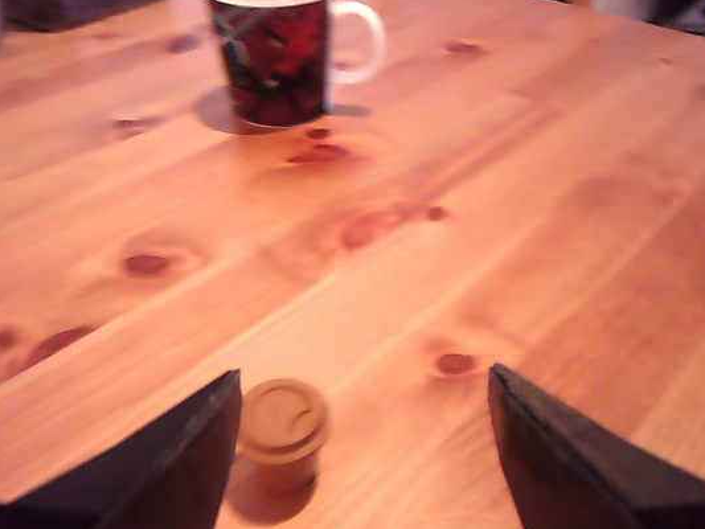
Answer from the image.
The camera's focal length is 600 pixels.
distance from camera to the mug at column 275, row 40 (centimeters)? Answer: Approx. 34.4 centimeters.
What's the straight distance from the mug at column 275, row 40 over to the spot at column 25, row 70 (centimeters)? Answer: Approx. 23.3 centimeters.
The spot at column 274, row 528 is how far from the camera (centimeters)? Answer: Approx. 19.1 centimeters.
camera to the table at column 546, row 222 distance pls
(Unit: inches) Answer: Approx. 12.3 inches.
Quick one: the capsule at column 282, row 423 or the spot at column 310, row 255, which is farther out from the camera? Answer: The spot at column 310, row 255.
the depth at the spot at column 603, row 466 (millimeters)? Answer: Approx. 89 millimeters.
